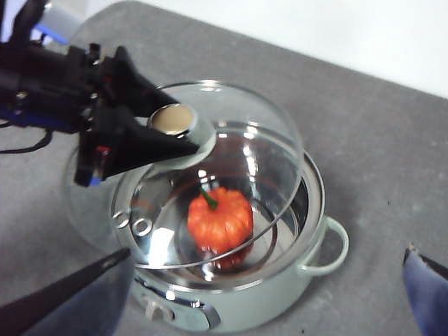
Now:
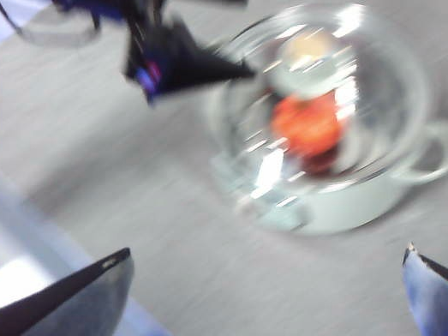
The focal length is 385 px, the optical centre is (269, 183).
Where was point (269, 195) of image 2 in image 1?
[182, 296]
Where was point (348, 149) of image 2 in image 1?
[254, 246]
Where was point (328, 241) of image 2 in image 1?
out of view
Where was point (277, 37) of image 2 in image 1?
hidden
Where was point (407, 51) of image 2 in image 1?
[299, 159]
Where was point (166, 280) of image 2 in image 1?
out of view
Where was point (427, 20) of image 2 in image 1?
[316, 128]
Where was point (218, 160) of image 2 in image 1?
hidden
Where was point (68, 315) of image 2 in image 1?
on the gripper
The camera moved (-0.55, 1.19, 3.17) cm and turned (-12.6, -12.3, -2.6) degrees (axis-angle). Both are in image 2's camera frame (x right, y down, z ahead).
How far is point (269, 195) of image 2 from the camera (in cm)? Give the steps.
Match in image 1: (182, 296)
Lens distortion: small
With the camera's turn undone = (182, 296) rotated by (12.6, 12.3, 2.6) degrees = (265, 204)
Shift in y = 204 - 195 = 9 px, too small to triangulate
Depth by eye ≈ 37.6 cm
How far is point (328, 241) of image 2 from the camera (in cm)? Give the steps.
Match in image 1: out of view, so can't triangulate
Depth by eye ≈ 47.1 cm
